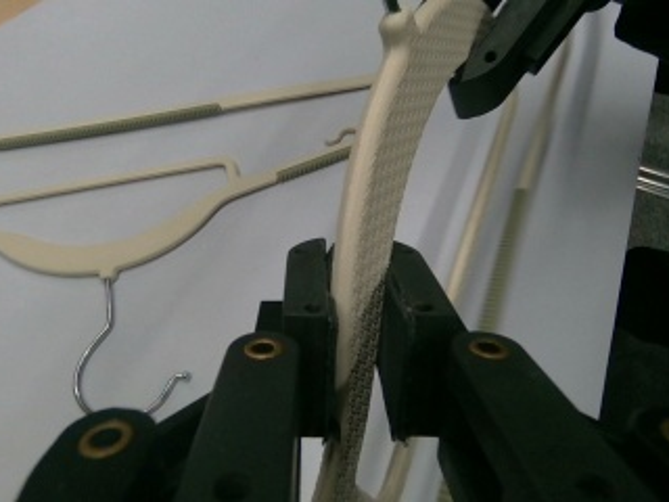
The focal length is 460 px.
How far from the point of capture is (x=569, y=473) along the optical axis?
5.1cm

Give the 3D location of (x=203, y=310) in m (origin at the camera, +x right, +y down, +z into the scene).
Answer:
(-0.066, 0.030, 0.224)

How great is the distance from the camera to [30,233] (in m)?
0.246

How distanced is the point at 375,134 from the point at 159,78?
0.306 meters

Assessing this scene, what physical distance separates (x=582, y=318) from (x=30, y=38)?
1.457 ft

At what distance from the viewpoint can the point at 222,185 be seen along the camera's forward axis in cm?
27.3

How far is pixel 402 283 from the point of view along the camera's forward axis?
8.8cm

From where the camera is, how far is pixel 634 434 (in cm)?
6.3

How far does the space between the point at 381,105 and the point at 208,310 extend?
0.558ft

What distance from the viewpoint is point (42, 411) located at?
19.2 centimetres

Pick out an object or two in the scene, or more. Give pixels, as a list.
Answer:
- coat hanger (383, 157)

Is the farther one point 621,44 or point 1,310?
point 621,44

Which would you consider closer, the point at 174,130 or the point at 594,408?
the point at 594,408

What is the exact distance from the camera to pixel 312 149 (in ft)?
0.963

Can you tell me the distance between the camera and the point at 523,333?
22.6 cm

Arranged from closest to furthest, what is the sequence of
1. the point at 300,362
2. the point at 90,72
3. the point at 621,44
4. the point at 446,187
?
1. the point at 300,362
2. the point at 446,187
3. the point at 90,72
4. the point at 621,44

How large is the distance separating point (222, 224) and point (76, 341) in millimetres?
96

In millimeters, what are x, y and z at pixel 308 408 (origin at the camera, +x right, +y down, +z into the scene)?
(-5, 28, 80)
